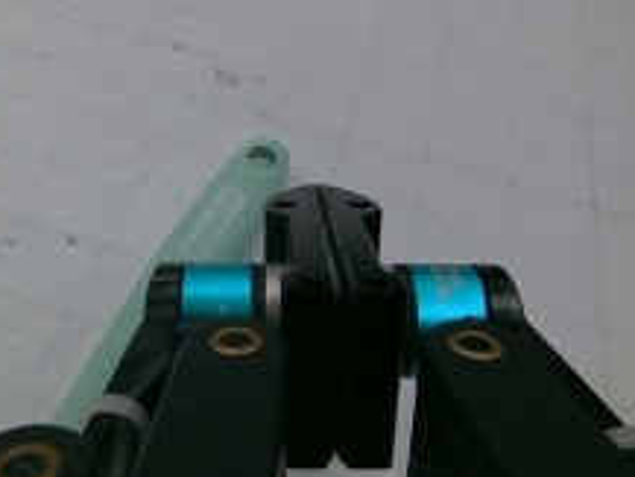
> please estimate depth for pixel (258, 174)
16.4 cm or so.
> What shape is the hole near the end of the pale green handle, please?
Round or oval
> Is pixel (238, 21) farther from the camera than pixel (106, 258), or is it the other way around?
pixel (238, 21)
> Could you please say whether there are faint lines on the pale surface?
Yes, there are.
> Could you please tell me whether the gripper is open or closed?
The gripper is closed.
